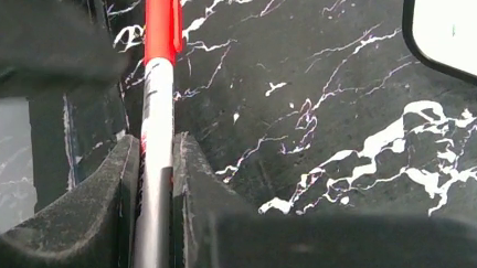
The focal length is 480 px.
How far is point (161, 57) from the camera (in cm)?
17.0
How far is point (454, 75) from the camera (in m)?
0.242
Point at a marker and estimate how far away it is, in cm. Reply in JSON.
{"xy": [157, 116], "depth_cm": 14.9}
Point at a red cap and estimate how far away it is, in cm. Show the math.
Pixel: (163, 42)
Opposite edges: (145, 26), (181, 27)
Size in the image = √((181 - 145)² + (27 - 26)²) = 36 px
Actual size ≈ 1.3 cm
Distance from the camera = focal length × actual size / size in the image = 480 × 1.3 / 36 = 17.3 cm
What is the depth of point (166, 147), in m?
0.140
